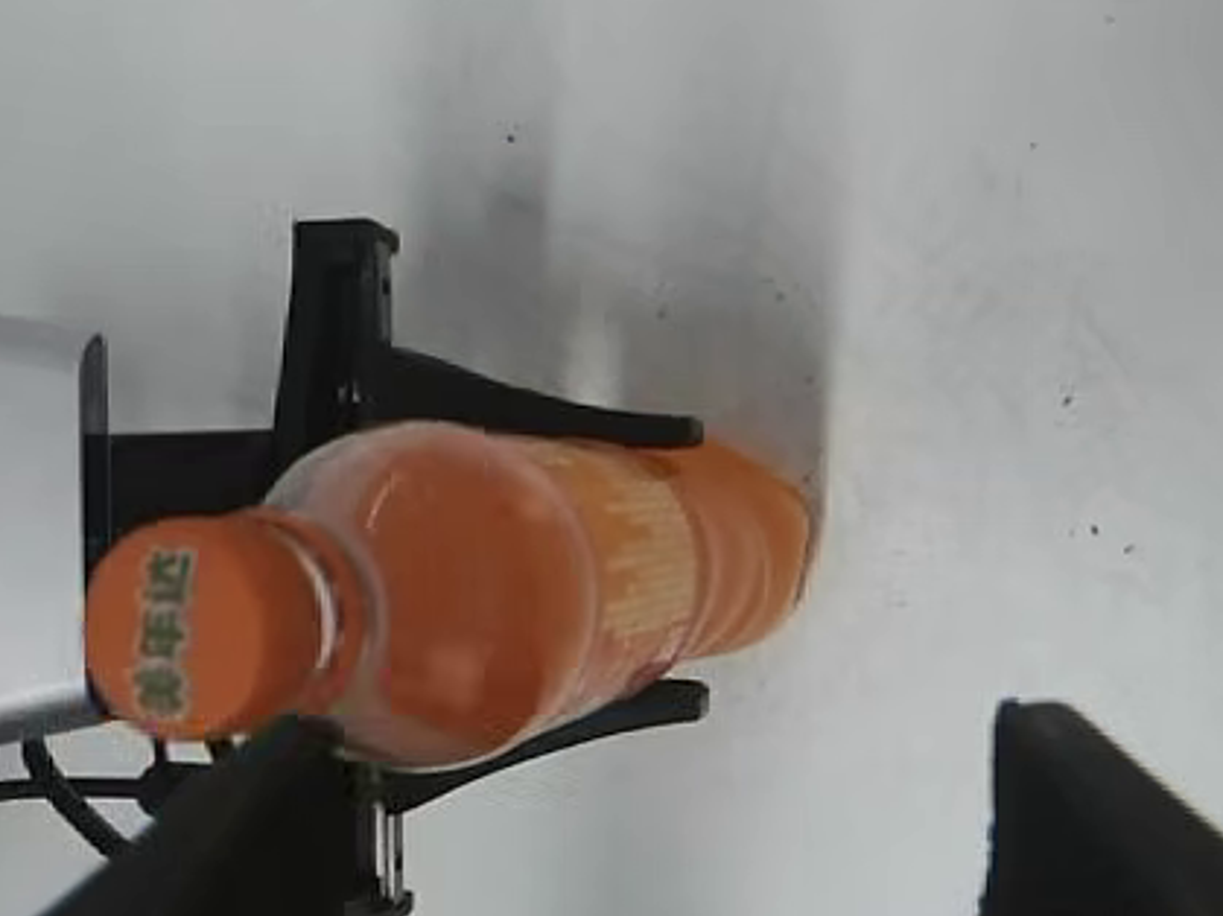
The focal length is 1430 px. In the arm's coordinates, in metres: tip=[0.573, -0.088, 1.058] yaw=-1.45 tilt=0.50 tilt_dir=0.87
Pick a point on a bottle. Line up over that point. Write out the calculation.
Bottle: at (442, 587)
Where the gripper would land: (1005, 547)
Gap right in the picture ≈ -0.060 m
Gap up in the picture ≈ 0.009 m (measured in the arm's xy plane; from this camera angle, the point appears below the landing spot)
Picture right, in the arm's axes = (cos(yaw), sin(yaw)) = (cos(-1.45), sin(-1.45)) = (0.121, -0.993)
Picture up, in the arm's axes = (-sin(yaw), cos(yaw)) = (0.993, 0.121)
Move = gap right × picture right + gap up × picture up = -0.060 × (0.121, -0.993) + 0.009 × (0.993, 0.121) = (0.002, 0.061) m
New position = tip + move = (0.573, -0.088) + (0.002, 0.061) = (0.575, -0.027) m
Length of the move = √(0.002² + 0.061²) = 0.061 m
Lined up before the move (within 0.02 m)? 0.061 ≥ 0.02, so no
